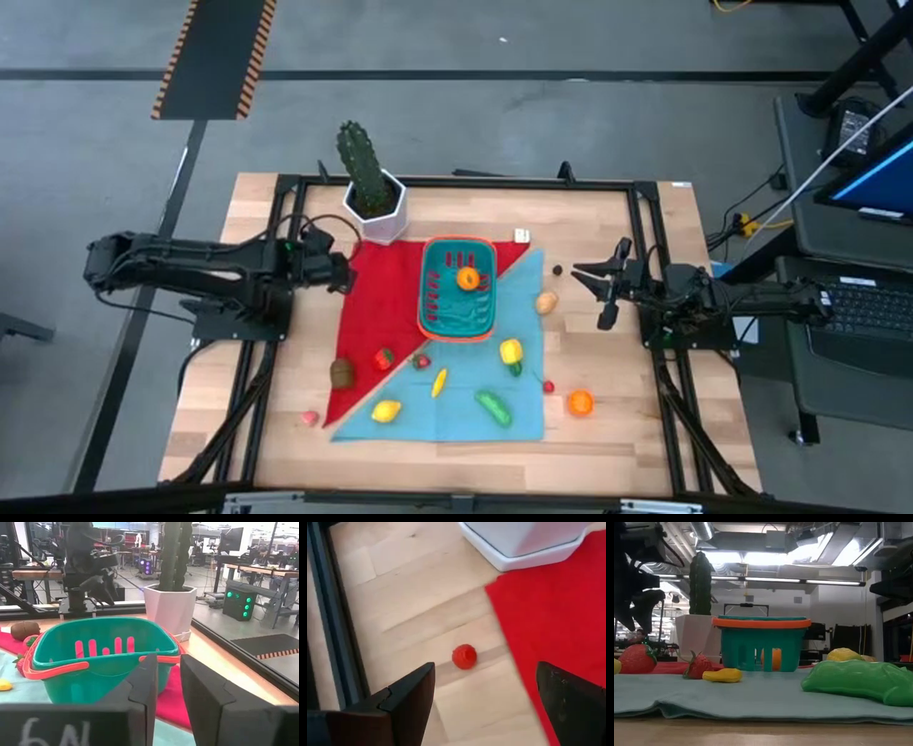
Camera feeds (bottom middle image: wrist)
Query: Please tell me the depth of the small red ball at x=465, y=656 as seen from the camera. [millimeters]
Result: 171
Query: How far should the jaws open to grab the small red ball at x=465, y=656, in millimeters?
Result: 22
